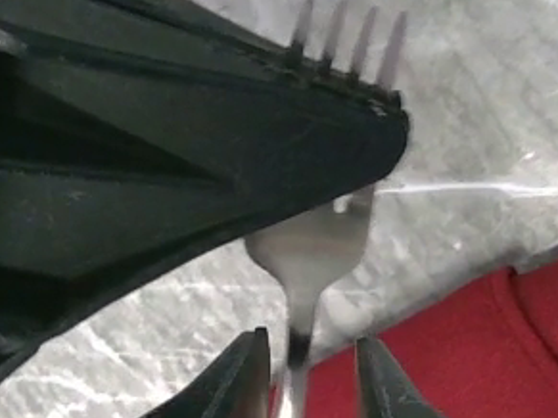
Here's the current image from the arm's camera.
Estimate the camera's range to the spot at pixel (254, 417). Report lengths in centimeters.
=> around 13.3cm
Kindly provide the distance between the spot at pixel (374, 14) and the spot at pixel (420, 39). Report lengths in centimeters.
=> around 1.9cm
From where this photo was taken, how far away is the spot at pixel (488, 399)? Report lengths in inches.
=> around 10.4in
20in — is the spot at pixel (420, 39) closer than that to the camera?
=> yes
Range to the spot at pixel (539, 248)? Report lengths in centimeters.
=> around 26.3cm
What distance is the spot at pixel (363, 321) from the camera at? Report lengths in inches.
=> around 12.1in
